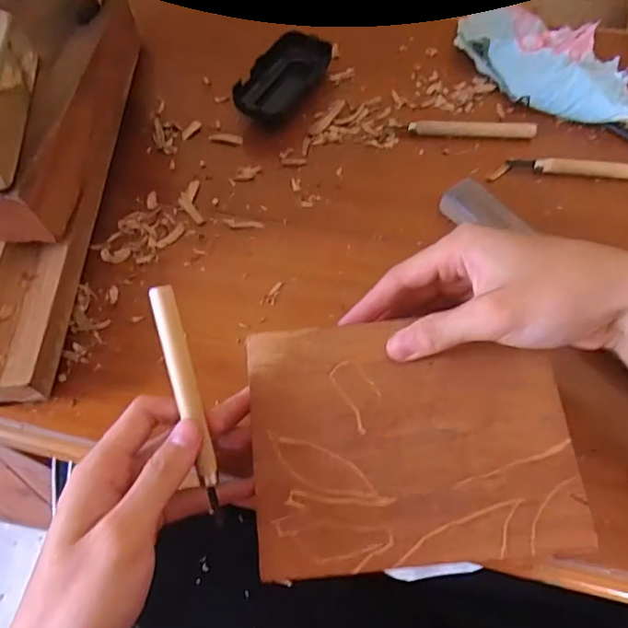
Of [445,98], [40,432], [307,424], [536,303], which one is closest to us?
[536,303]

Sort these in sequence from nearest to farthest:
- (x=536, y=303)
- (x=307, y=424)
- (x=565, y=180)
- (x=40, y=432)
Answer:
(x=536, y=303) → (x=307, y=424) → (x=40, y=432) → (x=565, y=180)

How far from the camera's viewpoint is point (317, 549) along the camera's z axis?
27.3 centimetres

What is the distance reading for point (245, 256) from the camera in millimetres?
402

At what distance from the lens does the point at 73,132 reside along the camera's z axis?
36.5cm

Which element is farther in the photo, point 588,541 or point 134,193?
point 134,193

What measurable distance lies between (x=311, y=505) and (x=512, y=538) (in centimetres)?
10.4

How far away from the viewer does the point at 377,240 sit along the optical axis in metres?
0.405

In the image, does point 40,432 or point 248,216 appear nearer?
point 40,432

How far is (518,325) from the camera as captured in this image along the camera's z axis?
0.258 metres

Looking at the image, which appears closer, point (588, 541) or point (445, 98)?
point (588, 541)

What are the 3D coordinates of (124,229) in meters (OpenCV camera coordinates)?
(-0.149, -0.066, 0.417)

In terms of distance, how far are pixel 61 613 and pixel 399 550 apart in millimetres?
158

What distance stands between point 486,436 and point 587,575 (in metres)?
0.101

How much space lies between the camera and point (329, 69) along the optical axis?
19.41 inches

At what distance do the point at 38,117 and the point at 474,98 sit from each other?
0.351m

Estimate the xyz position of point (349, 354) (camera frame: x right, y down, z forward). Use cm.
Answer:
(2.0, 2.3, 30.1)

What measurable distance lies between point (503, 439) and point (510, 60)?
0.337m

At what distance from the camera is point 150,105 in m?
0.485

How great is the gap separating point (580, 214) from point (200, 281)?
0.958ft

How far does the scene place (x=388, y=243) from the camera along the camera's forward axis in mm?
403

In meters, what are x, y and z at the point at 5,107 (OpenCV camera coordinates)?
(-0.190, -0.127, 0.326)

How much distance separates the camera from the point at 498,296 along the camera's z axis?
0.260m
